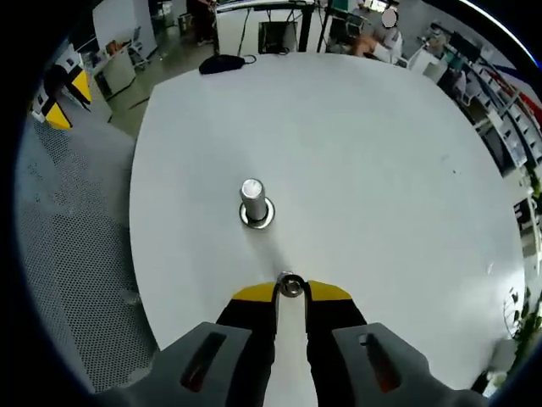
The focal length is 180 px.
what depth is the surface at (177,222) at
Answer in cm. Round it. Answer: 19
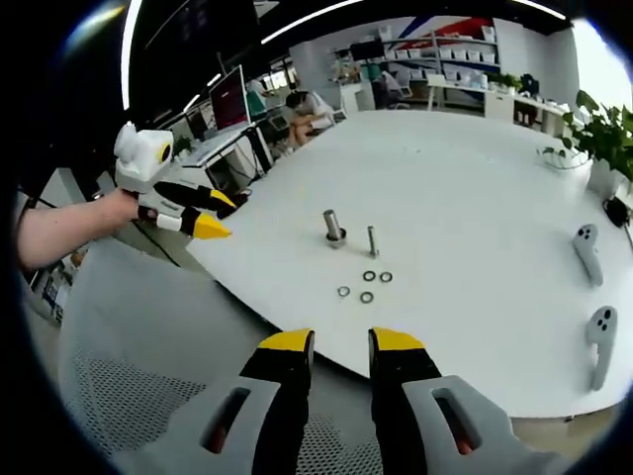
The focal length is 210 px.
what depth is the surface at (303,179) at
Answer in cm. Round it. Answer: 59
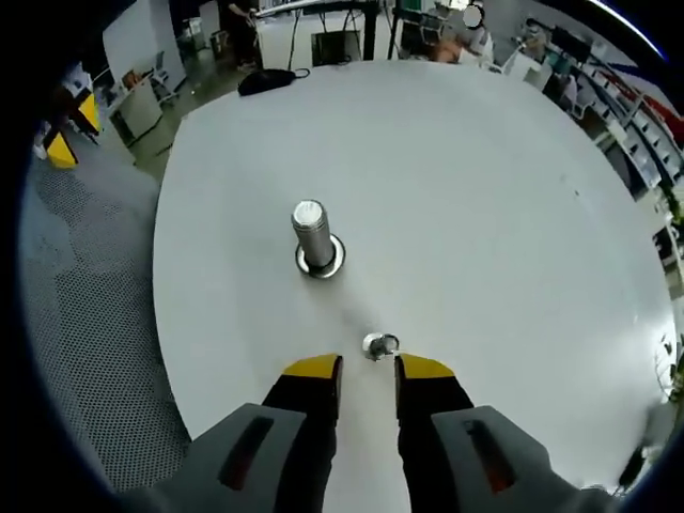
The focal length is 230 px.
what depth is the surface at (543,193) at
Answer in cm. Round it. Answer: 24
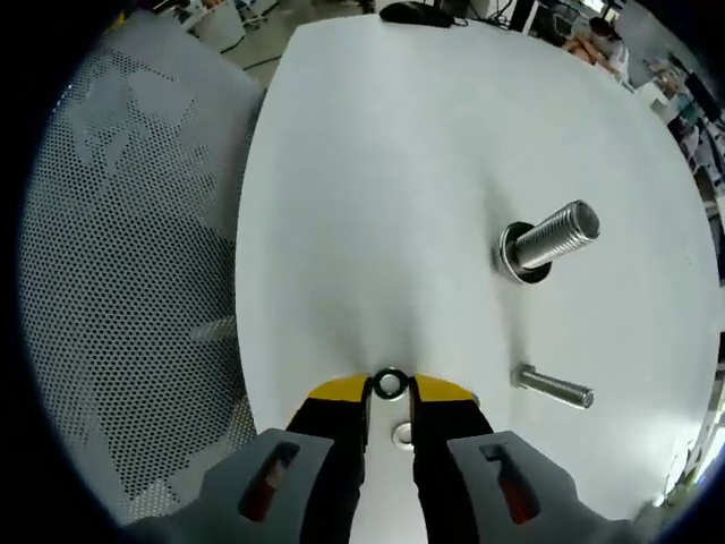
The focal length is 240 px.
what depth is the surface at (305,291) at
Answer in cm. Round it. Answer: 14
